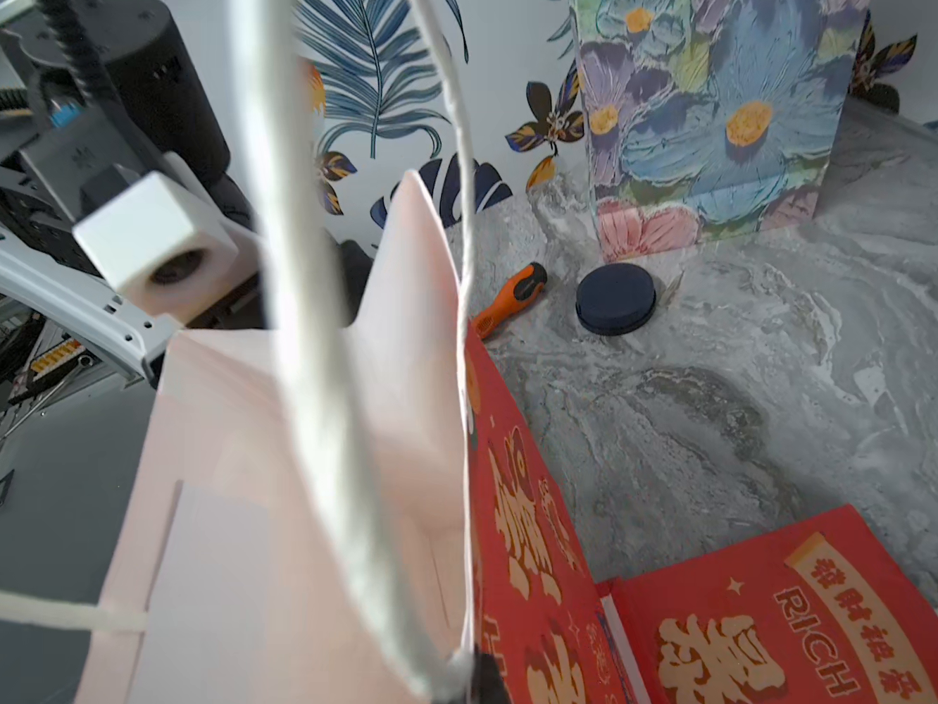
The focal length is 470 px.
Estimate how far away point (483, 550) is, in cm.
11.0
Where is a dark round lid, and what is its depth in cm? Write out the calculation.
Pixel: (617, 297)
Opposite edges: (577, 299), (655, 299)
Size in the image = 655 - 577 = 78 px
Actual size ≈ 7.9 cm
Distance = focal length × actual size / size in the image = 470 × 7.9 / 78 = 47.6 cm
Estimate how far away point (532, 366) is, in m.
0.503
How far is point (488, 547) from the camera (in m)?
0.113
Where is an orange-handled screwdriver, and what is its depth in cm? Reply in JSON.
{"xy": [524, 286], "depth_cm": 54.0}
